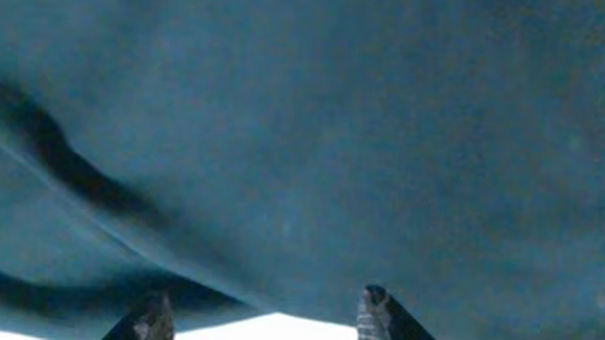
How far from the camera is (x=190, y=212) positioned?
0.282 meters

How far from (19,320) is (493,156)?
0.270m

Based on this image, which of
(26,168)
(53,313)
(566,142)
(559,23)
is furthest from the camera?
(53,313)

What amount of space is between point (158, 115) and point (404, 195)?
0.120 m

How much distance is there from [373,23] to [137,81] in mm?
112

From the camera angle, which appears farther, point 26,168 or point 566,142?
point 26,168

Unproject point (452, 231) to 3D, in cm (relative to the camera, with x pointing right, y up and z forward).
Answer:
(6.7, -2.7, 26.0)

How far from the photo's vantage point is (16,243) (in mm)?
306

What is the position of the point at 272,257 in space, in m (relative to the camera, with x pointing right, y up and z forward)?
(-0.016, -0.044, 0.286)

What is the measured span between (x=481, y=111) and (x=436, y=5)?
48 millimetres

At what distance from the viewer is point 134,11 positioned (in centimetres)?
23.6

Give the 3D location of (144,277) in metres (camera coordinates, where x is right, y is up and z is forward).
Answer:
(-0.088, -0.059, 0.306)

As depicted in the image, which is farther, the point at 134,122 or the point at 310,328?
the point at 310,328

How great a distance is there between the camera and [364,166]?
253 millimetres

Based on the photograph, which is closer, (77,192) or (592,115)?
(592,115)

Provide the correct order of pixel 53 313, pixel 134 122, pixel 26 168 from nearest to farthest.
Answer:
pixel 134 122, pixel 26 168, pixel 53 313

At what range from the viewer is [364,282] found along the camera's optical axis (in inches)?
11.18

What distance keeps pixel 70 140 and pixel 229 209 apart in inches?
3.52

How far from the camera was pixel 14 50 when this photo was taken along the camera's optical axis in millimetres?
257

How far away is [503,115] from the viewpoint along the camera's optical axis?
0.753 feet

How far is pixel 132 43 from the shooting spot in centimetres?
24.4

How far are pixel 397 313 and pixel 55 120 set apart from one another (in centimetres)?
23.8

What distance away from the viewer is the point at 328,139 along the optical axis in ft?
0.818
